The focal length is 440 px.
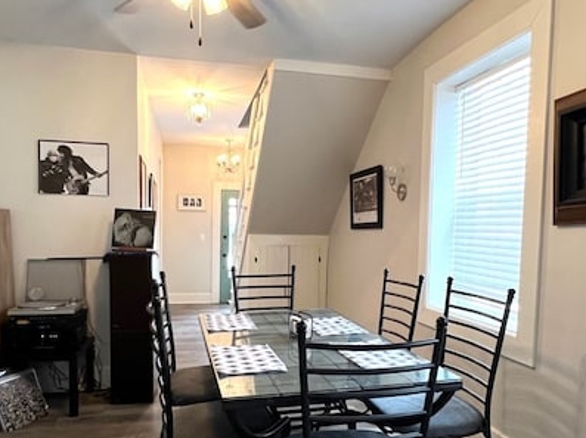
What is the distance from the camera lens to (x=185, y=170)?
7.20 metres

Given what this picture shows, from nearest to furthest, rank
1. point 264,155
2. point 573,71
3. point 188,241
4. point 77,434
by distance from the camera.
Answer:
point 573,71
point 77,434
point 264,155
point 188,241

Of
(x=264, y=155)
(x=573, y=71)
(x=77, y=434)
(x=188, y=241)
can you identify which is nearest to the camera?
(x=573, y=71)

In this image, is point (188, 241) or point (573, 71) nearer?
point (573, 71)

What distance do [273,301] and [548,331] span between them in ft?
11.7

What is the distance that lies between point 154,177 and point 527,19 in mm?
4046

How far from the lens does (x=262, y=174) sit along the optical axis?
13.8 ft

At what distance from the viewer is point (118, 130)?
3.43m

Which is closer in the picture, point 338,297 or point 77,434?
point 77,434

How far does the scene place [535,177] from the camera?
7.14ft

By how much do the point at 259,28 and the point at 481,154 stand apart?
5.34 ft

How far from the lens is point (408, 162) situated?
3396mm

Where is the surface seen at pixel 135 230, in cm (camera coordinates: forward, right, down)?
(331, -118, 10)

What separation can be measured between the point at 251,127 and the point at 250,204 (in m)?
0.77

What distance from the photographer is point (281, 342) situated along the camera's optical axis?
205 centimetres

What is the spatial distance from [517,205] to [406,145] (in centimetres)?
117

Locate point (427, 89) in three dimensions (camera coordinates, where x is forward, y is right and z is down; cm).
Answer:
(315, 92, -88)

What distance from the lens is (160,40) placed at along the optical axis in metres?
3.20

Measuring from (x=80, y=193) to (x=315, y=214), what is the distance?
89.0 inches

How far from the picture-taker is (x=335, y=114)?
3.92m

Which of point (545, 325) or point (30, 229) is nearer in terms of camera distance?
point (545, 325)

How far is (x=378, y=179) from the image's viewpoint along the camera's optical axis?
380cm

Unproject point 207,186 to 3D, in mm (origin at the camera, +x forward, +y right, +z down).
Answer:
(7273, -1392, -502)
